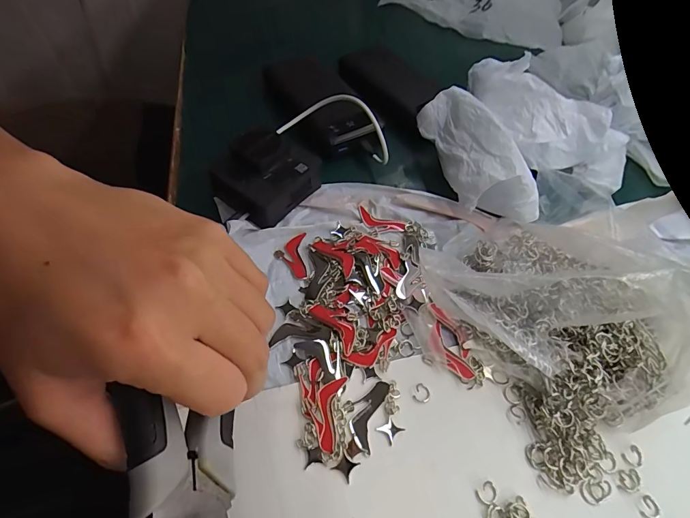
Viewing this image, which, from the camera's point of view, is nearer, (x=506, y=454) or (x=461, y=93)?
(x=506, y=454)

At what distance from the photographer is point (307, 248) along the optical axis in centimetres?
33.1

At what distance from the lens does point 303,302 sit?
30.2cm

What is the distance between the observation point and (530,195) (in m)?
0.324

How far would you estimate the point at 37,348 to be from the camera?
12.4 cm

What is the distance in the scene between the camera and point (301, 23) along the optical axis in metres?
0.693

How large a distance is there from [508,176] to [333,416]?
22.1cm

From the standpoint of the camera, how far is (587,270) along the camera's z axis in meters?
0.296

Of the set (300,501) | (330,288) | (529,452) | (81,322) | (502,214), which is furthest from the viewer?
(502,214)

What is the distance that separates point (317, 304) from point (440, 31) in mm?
489

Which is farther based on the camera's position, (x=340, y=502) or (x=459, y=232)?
(x=459, y=232)

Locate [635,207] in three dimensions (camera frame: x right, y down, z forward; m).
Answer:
(0.281, -0.050, 0.373)

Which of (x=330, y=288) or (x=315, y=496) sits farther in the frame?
(x=330, y=288)

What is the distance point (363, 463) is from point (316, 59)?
31.71 inches

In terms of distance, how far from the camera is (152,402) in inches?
5.61

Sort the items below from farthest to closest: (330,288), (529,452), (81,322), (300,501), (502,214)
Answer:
(502,214)
(330,288)
(529,452)
(300,501)
(81,322)

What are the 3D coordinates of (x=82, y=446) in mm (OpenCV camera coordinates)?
(-94, 67, 138)

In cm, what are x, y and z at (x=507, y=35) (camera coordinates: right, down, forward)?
(22.7, -31.2, 53.8)

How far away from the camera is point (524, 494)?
23.7 cm

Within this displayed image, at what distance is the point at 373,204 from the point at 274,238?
96 mm

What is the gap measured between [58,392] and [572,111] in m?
0.437

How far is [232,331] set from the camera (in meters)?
0.150

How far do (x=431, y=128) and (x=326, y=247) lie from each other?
16.3 cm
